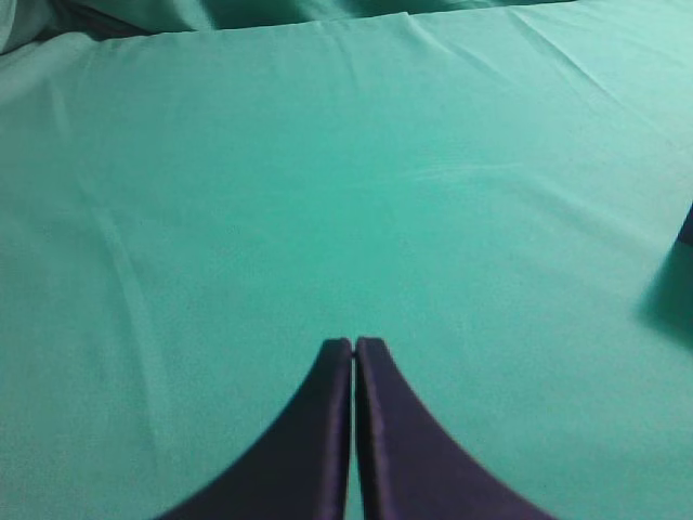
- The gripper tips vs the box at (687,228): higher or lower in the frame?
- lower
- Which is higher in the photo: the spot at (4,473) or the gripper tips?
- the gripper tips
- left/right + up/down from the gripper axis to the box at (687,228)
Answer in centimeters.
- right by 20.1 cm, then down by 3.5 cm
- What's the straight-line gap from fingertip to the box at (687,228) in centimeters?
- around 28.9 cm
